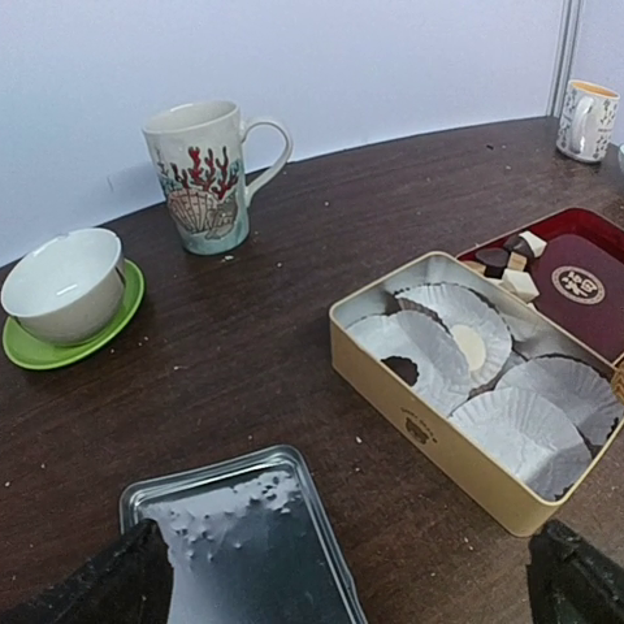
Q1. If the photo is revealed on screen with a downward wipe, which of the chocolate at (494, 259) or the patterned mug at (194, 139) shows up first?
A1. the patterned mug

Q2. With a gradient filter shading the lower part of the frame, which of the chocolate at (494, 259) or the patterned mug at (194, 139) receives heavier shading?
A2. the chocolate

Q3. If the patterned mug at (194, 139) gets towed away from the middle of the image, which side goes last, right or left?
A3. right

Q4. To reach the green saucer at (31, 354) from the image centre, should the gripper move towards or away from the image's right edge?
A4. away from

Q5. For a person facing the camera, which one is on their left, the patterned mug at (194, 139) or the chocolate at (494, 259)?
A5. the chocolate

